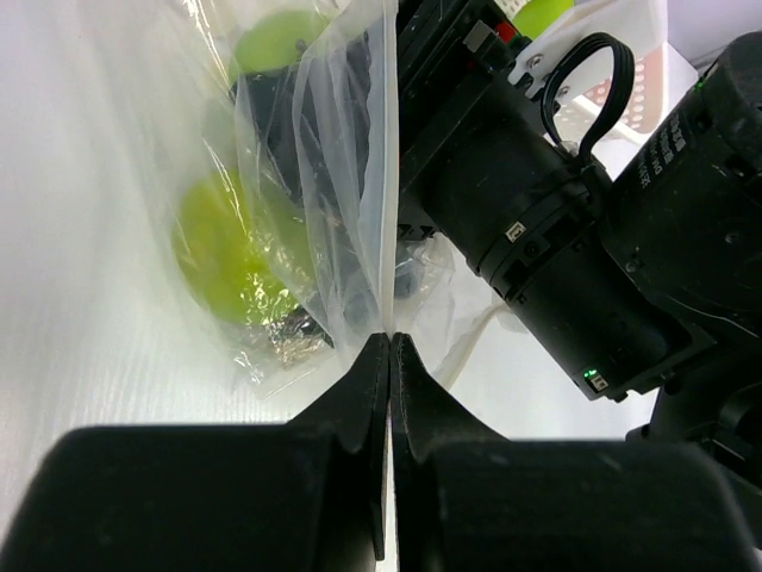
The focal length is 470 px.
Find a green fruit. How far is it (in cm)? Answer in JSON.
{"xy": [220, 243], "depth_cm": 25.2}
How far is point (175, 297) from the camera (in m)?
0.238
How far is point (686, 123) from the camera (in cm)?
11.2
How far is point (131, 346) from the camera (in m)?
0.224
